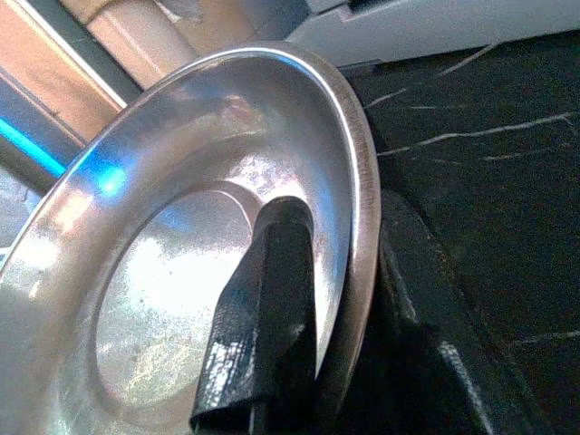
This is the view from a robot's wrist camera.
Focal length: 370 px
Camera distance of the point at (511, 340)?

11.0 centimetres

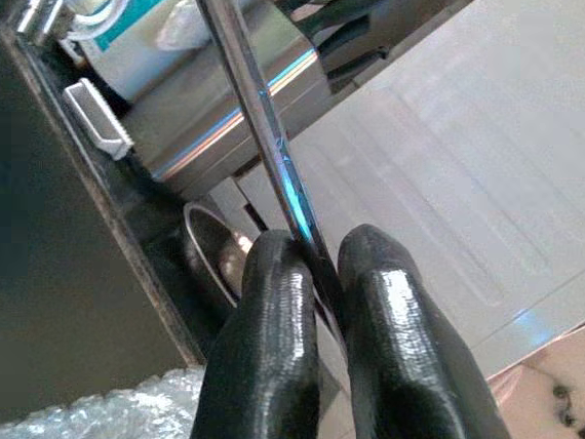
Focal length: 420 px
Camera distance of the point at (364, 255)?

8.0 centimetres

